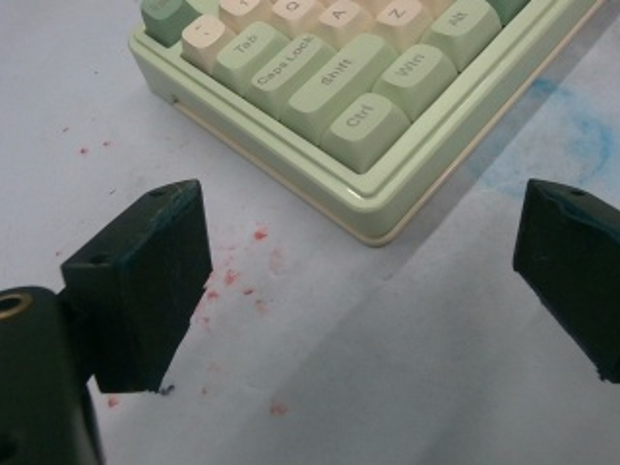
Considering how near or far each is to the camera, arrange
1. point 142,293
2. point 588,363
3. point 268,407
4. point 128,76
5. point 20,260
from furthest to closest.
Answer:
1. point 128,76
2. point 20,260
3. point 268,407
4. point 588,363
5. point 142,293

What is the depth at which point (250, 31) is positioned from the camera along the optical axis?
15.2 centimetres

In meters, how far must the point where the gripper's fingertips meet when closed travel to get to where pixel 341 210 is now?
0.020

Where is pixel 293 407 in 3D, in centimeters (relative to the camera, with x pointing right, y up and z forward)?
(-0.4, -4.9, 11.9)

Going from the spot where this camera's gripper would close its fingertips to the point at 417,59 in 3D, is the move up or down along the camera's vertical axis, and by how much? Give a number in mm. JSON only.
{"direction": "up", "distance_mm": 48}

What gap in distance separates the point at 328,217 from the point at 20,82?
8.62 inches

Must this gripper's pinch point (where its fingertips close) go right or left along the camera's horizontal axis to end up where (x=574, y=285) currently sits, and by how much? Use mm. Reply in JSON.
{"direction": "right", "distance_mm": 39}

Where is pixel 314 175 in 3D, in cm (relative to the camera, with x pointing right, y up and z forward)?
(0.2, 1.7, 12.7)

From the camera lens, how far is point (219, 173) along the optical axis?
6.69 inches

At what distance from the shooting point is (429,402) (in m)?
0.108

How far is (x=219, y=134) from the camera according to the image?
173mm

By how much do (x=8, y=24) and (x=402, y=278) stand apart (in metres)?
0.319

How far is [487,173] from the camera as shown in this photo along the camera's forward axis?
0.436 ft

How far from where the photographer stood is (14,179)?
210 millimetres

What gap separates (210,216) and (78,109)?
11.5 centimetres

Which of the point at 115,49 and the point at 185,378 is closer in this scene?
the point at 185,378

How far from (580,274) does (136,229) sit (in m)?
0.085

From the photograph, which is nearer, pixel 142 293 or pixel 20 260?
pixel 142 293

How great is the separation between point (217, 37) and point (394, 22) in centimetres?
6.3

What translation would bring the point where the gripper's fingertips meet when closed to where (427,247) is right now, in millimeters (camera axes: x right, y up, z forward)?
(23, -9, 21)

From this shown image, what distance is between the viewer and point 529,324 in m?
0.108

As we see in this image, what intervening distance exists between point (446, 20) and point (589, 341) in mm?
104

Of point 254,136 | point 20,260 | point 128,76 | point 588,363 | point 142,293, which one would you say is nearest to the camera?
point 142,293

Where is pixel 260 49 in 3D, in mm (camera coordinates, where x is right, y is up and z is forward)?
(-17, 64, 147)

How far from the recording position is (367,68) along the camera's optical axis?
0.131 meters

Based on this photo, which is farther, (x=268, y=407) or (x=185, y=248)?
(x=268, y=407)

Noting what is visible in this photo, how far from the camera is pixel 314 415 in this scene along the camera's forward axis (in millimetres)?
116
